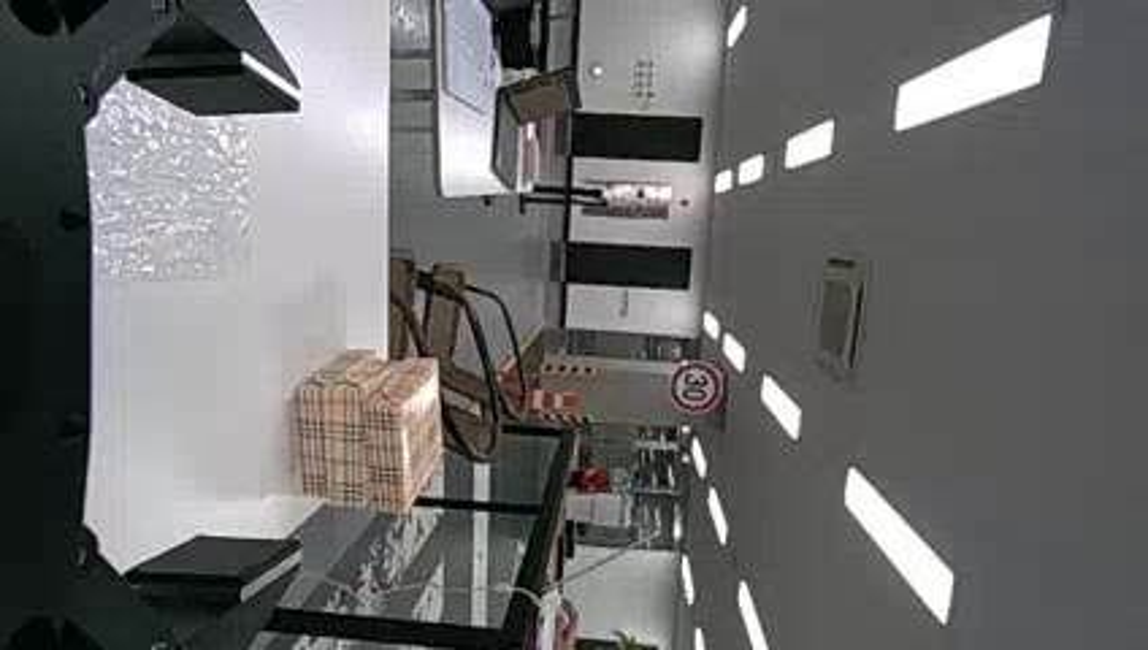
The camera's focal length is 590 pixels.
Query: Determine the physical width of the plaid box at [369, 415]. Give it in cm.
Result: Roughly 12.4 centimeters
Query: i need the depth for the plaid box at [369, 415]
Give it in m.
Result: Roughly 0.468 meters
